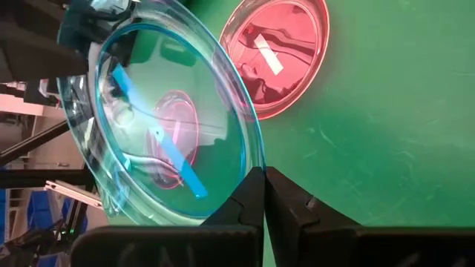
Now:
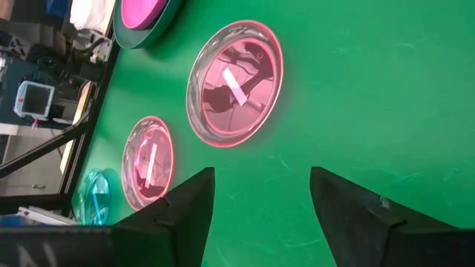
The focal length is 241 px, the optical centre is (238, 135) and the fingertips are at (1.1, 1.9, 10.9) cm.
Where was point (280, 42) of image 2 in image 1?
[326, 3]
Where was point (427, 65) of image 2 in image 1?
out of view
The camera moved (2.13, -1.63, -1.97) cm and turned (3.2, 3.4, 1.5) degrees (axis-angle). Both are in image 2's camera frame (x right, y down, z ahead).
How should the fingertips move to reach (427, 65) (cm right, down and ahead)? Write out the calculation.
Same point in image 1: out of view, so can't triangulate
Depth: about 17.8 cm
Right of the camera = (x - centre x) * depth / focal length = (427 - 238) * 17.8 / 241 = 14.0 cm
Down from the camera = (y - centre y) * depth / focal length = (65 - 135) * 17.8 / 241 = -5.2 cm
Offset = (right, down, depth) - fingertips = (14.0, -5.2, 17.8) - (1.1, 1.9, 10.9) = (12.9, -7.1, 6.9) cm
Between the fingers? no
